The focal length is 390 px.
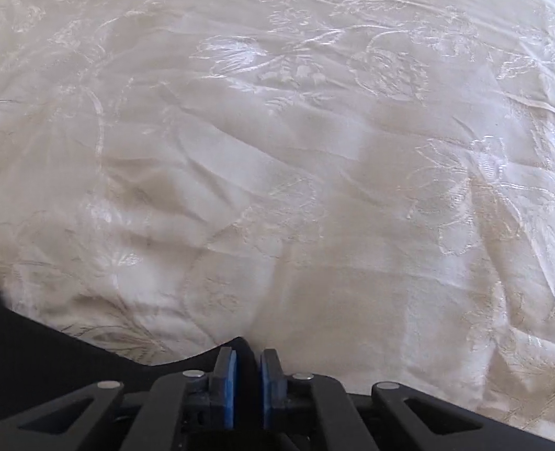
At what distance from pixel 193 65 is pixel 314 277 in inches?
7.08

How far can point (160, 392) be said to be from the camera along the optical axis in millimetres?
80

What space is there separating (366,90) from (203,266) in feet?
0.480

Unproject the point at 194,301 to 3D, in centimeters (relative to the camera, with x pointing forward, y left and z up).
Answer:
(17.4, 3.8, -3.5)

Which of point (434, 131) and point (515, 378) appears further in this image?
point (434, 131)

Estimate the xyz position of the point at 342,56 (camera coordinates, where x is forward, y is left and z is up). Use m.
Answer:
(0.250, -0.046, 0.118)

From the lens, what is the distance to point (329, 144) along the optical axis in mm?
208

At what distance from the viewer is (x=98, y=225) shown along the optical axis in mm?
199

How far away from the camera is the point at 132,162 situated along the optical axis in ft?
0.711

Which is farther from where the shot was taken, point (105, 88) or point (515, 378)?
point (105, 88)

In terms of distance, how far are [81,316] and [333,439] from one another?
158mm

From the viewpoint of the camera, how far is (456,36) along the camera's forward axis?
0.258 meters

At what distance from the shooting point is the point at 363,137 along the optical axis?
208 mm

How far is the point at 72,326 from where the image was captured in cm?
17.4

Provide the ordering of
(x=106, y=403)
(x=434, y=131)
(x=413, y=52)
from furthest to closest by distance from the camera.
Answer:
1. (x=413, y=52)
2. (x=434, y=131)
3. (x=106, y=403)

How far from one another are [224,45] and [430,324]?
9.23 inches

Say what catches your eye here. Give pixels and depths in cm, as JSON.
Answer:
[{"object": "cream bedspread", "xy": [293, 128], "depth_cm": 21.6}]

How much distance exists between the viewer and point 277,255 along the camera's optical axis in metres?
0.180
